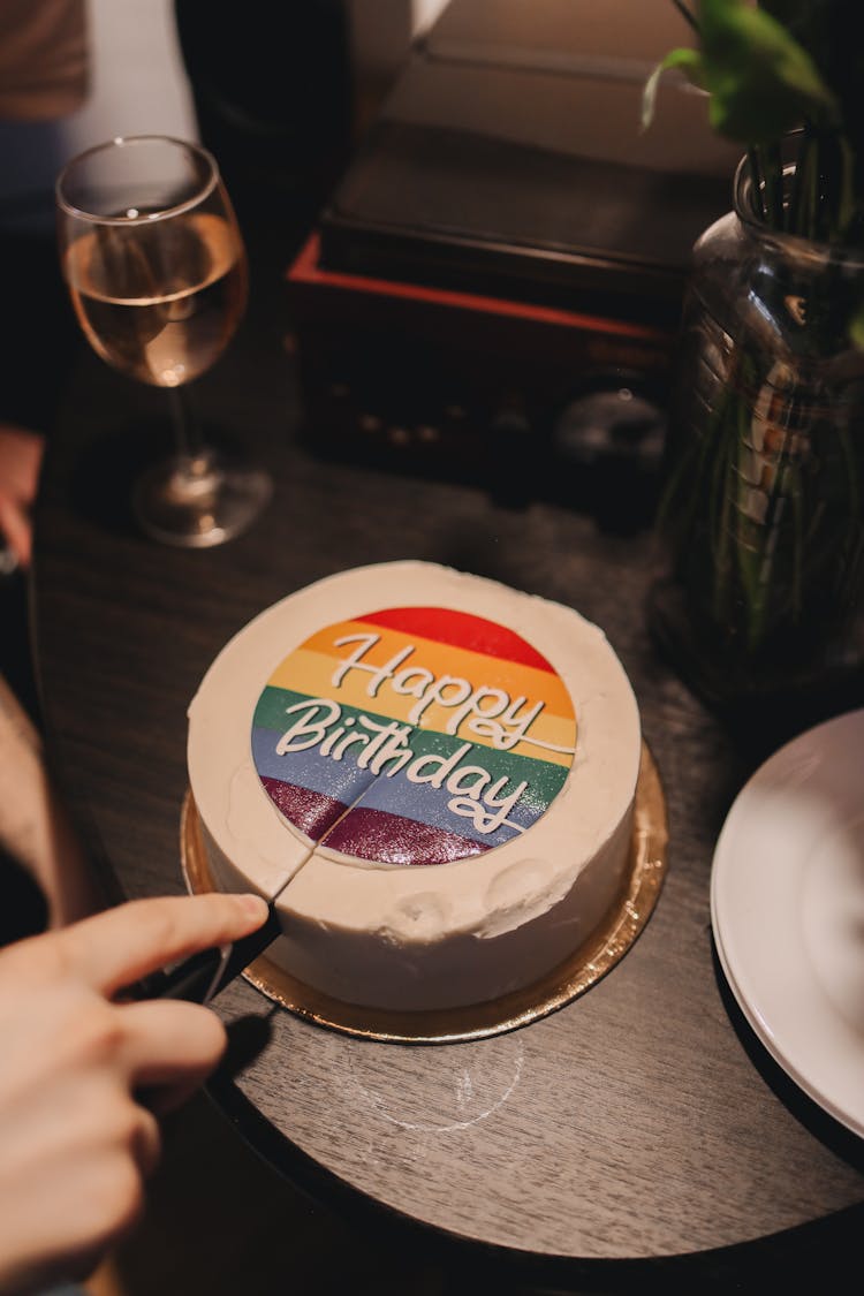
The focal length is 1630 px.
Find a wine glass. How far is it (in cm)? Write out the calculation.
Pixel: (160, 310)
Edges: (126, 138), (207, 543)
Span in the image = sqrt((207 - 126)**2 + (543 - 138)**2) = 413 px
Physical span ~ 17.5 cm
Distance from the camera = focal length * physical span / span in the image = 1630 * 17.5 / 413 = 69.1 cm
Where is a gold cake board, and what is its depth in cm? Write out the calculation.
Pixel: (487, 1012)
Edges: (254, 984), (651, 910)
Span in the image = sqrt((651 - 254)**2 + (984 - 910)**2) = 404 px
Physical span ~ 14.8 cm
Distance from the camera = focal length * physical span / span in the image = 1630 * 14.8 / 404 = 59.7 cm
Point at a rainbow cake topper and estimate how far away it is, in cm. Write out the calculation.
Pixel: (415, 735)
Edges: (251, 743), (575, 729)
Span in the image = sqrt((575 - 251)**2 + (743 - 729)**2) = 324 px
Physical span ~ 12.1 cm
Distance from the camera = focal length * physical span / span in the image = 1630 * 12.1 / 324 = 60.9 cm
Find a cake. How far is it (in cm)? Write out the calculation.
Pixel: (417, 783)
Edges: (222, 651), (612, 911)
Span in the image = sqrt((612 - 222)**2 + (911 - 651)**2) = 469 px
Physical span ~ 17.1 cm
Distance from the camera = focal length * physical span / span in the image = 1630 * 17.1 / 469 = 59.4 cm
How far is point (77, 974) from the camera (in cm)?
51.4
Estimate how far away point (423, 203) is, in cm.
71.9
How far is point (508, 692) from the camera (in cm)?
62.1
